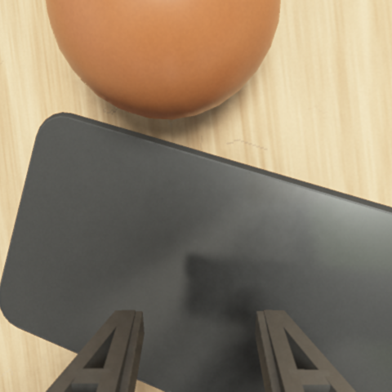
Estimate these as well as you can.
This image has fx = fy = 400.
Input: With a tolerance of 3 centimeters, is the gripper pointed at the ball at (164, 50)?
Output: no
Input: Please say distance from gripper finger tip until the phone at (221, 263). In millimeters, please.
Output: The fingertips are 29 millimeters from the phone at (221, 263).
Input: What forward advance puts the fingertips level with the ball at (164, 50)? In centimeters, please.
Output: Something like 1.1 centimeters.
